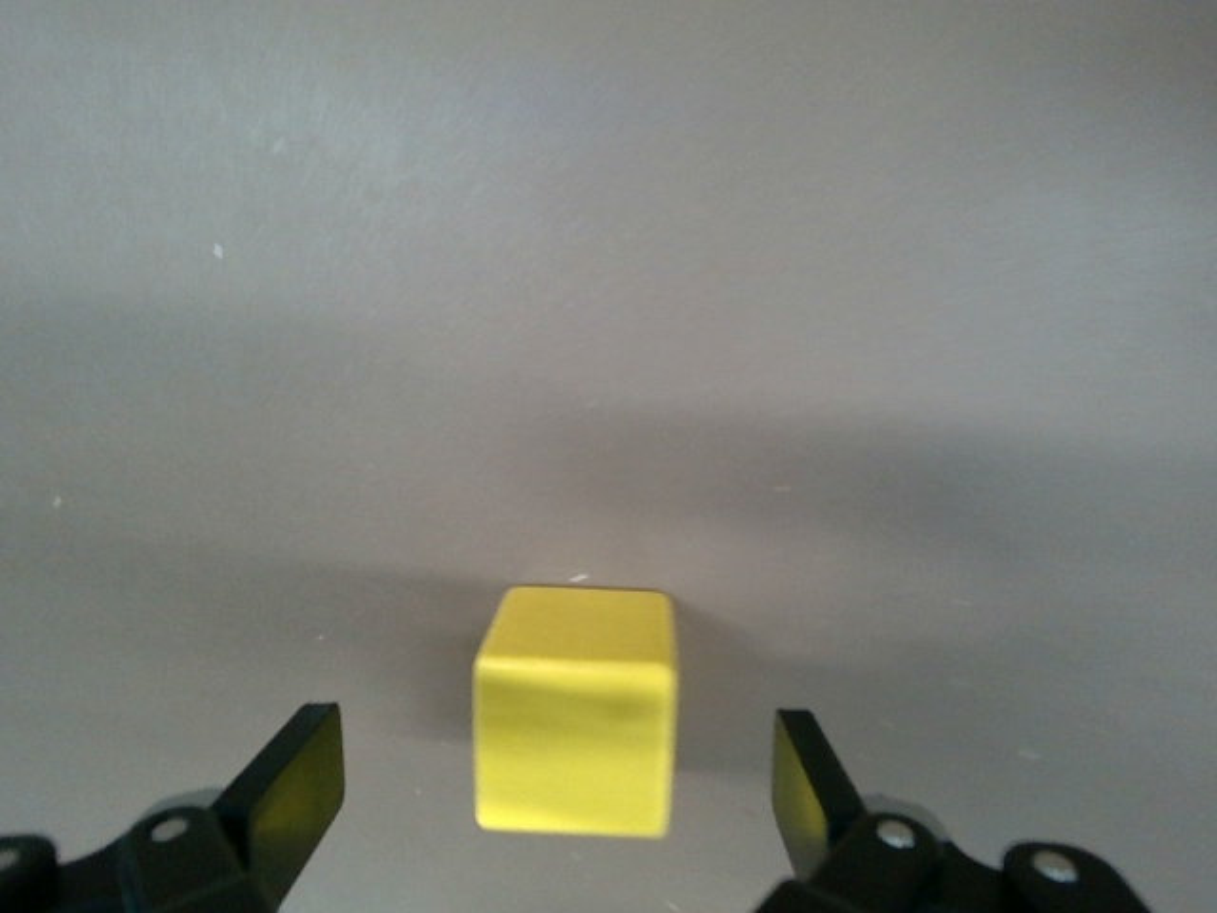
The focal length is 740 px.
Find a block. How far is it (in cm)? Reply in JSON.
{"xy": [579, 708], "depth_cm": 18.0}
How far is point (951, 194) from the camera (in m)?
0.198
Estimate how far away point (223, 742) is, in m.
0.242
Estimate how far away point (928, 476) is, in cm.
21.5
